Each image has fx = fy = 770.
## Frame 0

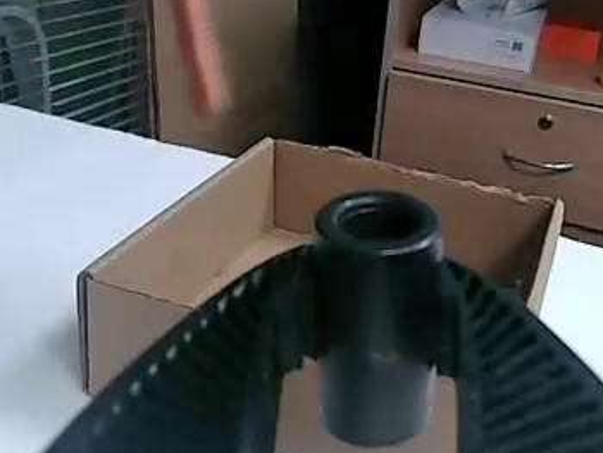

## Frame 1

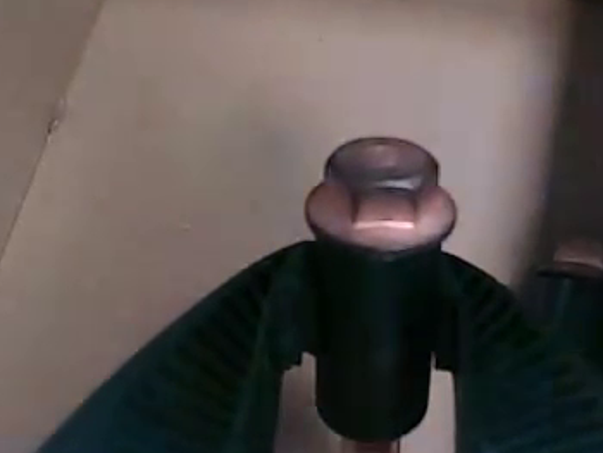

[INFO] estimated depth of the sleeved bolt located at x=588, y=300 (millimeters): 152
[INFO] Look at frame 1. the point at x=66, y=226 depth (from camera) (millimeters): 200
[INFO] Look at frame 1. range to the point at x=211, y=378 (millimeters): 102
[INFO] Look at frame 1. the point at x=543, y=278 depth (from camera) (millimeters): 158
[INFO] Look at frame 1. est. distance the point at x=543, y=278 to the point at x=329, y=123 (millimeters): 67
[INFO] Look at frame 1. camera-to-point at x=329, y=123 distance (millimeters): 194
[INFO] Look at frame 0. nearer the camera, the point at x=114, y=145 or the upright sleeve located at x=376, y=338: upright sleeve located at x=376, y=338
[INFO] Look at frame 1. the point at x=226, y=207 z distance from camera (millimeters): 193
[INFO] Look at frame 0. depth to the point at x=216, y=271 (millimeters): 371
